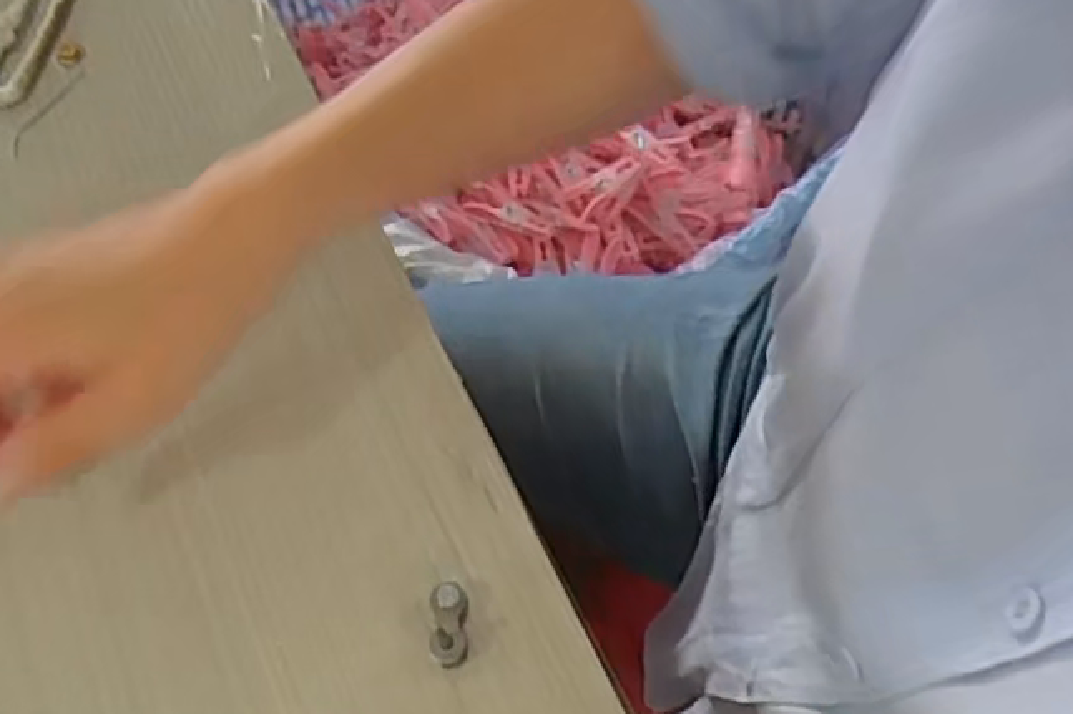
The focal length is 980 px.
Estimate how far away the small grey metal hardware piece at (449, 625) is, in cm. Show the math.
Edges: (449, 580), (449, 669)
Actual span ≈ 2.8 cm
Apparent span = 669 − 580 = 89 px
Depth = focal length × actual span / apparent span = 980 × 2.8 / 89 = 30.8 cm
